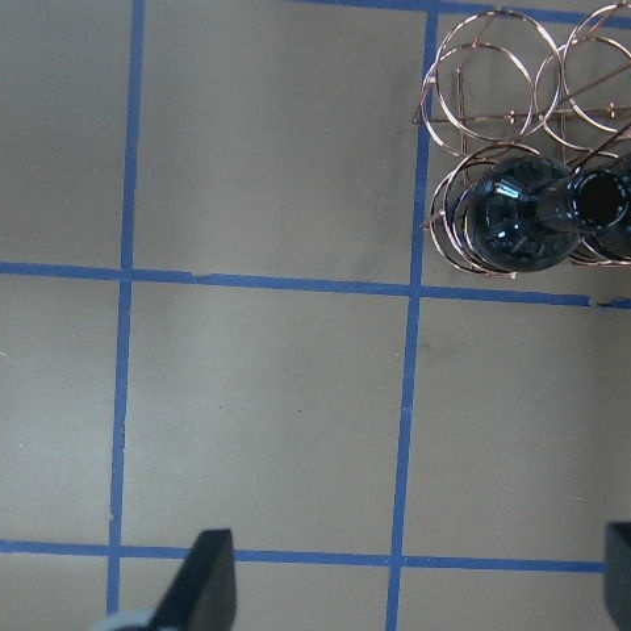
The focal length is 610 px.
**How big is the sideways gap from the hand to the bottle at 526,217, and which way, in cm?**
Should be 8 cm to the right.

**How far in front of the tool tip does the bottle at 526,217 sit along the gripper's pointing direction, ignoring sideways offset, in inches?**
Close to 8 in.

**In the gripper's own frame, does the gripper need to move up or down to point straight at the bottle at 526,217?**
It's up.

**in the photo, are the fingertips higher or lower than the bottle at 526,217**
In the photo, the fingertips appear lower than the bottle at 526,217.

